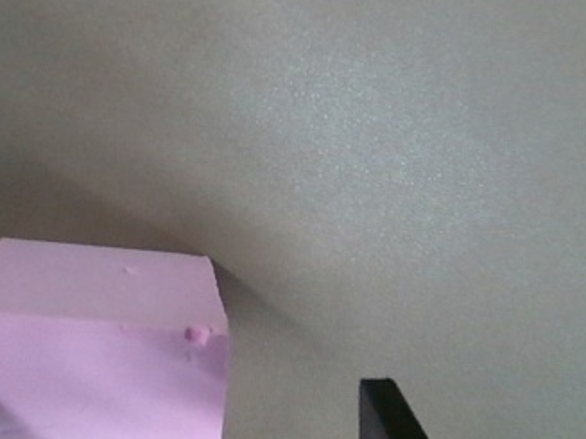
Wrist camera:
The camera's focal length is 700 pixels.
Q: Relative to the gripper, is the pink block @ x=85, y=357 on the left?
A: Yes
